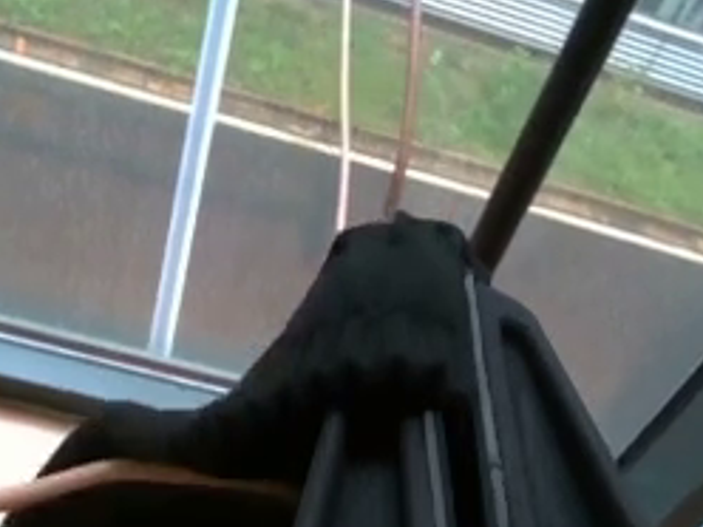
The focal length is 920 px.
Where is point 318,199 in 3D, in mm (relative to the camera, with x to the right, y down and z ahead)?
(-40, -83, 1220)

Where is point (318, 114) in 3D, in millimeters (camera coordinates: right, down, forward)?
(-36, -179, 1127)

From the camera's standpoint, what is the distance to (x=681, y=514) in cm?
133.4

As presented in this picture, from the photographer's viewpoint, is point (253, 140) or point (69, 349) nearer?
point (253, 140)

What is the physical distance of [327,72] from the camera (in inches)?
42.55

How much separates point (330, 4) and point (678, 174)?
1.541 feet

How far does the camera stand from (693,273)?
48.53 inches

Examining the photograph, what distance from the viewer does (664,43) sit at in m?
1.00

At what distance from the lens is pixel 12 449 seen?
53.99 inches

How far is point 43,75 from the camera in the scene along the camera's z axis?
1.13 m

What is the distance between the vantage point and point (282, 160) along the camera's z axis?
118.4 cm

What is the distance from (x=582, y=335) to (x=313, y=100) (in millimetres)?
543

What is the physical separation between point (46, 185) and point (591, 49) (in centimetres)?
110.1

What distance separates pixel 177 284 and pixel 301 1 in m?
0.51

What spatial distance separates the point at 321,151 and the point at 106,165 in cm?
29.0

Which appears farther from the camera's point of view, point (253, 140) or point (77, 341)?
point (77, 341)

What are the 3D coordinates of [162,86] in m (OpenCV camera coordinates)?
(-0.223, -0.211, 1.124)

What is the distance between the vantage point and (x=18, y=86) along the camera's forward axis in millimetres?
1147

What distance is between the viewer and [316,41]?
1049 millimetres

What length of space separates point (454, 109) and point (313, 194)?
0.753 feet
